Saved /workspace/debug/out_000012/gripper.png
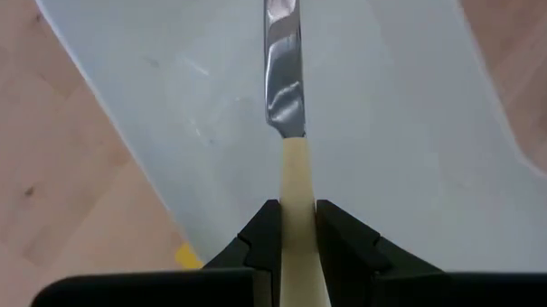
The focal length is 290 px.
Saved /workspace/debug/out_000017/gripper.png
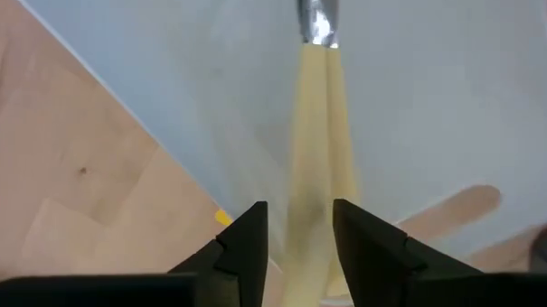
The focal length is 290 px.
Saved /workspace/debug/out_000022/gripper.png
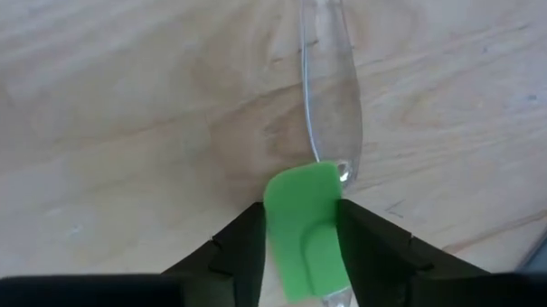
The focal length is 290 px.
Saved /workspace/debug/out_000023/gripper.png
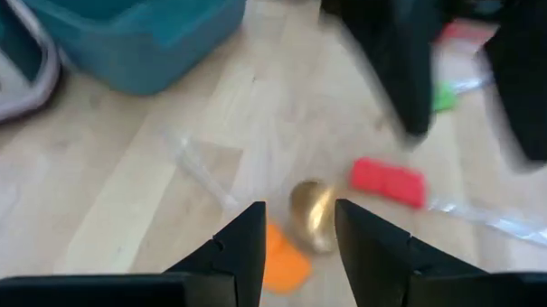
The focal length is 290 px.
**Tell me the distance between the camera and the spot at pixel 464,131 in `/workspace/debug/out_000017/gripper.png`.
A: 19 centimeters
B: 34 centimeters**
A

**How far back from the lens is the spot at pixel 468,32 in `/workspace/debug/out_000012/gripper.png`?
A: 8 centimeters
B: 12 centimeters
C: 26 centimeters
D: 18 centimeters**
D

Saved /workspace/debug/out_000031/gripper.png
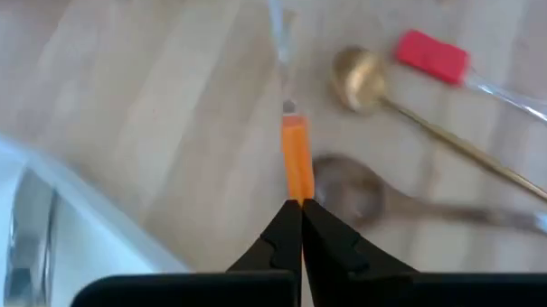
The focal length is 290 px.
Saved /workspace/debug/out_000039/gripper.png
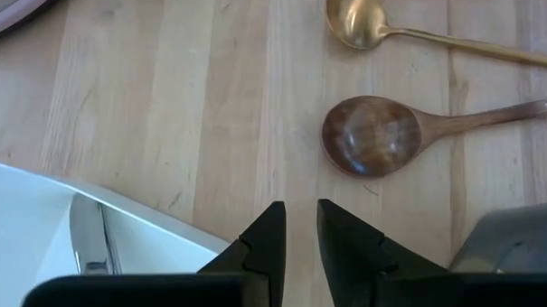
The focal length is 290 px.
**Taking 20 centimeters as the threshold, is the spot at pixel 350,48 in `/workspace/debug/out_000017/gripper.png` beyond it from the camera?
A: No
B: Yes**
A

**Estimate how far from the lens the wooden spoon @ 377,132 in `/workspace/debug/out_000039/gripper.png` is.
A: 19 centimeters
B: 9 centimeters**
A

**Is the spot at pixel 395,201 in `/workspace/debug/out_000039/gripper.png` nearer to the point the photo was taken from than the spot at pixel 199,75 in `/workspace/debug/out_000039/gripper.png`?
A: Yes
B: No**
A

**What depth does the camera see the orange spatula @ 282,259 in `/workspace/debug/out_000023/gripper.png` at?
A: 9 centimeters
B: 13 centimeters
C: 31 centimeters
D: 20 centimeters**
D

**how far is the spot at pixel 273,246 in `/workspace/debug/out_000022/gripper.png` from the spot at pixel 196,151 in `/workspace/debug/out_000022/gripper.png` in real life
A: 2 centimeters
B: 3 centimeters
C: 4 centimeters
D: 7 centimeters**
C

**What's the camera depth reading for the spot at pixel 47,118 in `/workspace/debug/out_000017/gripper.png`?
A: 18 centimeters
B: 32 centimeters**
A

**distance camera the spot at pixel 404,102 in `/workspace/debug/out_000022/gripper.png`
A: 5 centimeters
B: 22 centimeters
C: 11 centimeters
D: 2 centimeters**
C

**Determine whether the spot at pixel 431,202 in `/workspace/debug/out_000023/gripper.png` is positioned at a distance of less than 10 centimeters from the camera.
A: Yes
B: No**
B

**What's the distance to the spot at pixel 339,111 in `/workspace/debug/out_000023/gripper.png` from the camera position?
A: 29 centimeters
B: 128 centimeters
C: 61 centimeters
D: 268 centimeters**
A

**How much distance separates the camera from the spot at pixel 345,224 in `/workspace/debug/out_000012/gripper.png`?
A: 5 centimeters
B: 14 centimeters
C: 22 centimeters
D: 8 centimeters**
D

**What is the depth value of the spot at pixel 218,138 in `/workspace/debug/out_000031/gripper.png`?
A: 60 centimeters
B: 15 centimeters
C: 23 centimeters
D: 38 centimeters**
C

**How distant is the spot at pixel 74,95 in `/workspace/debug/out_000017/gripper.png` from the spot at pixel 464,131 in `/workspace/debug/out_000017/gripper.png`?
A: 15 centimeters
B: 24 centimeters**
B

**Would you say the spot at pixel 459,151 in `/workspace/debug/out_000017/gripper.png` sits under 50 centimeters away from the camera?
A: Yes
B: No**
A

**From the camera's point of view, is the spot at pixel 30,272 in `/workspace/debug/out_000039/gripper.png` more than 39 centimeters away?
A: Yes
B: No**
B

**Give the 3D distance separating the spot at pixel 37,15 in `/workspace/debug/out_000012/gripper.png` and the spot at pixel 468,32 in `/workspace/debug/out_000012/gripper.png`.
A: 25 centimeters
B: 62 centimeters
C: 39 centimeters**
A

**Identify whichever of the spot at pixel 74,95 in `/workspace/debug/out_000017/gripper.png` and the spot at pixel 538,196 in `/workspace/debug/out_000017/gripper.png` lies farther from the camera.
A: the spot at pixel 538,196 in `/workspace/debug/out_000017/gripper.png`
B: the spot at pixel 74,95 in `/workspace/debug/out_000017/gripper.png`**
A

